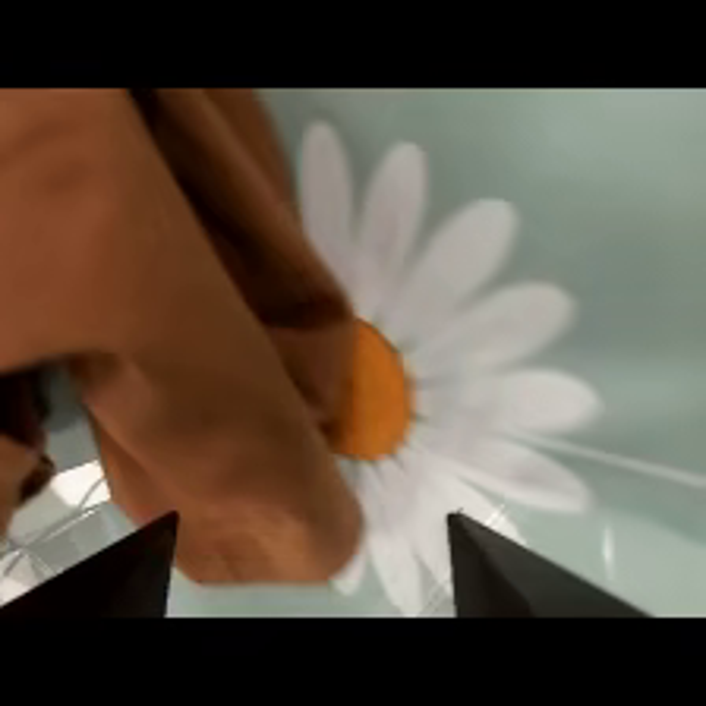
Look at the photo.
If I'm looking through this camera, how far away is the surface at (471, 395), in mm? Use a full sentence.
The distance between the lens and the surface at (471, 395) is 170 mm.
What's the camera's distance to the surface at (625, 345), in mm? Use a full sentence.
Along the camera's viewing axis, the surface at (625, 345) is 145 mm out.
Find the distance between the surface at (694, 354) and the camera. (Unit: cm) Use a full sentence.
In this image, the depth of the surface at (694, 354) is roughly 13.8 cm.
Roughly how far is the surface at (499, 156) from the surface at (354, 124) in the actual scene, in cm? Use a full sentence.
The direct distance between the surface at (499, 156) and the surface at (354, 124) works out to 3.4 cm.
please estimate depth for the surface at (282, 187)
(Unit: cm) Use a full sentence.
Relative to the camera, the surface at (282, 187) sits at a depth of 17.3 cm.
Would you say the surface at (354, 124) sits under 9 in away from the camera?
Yes.
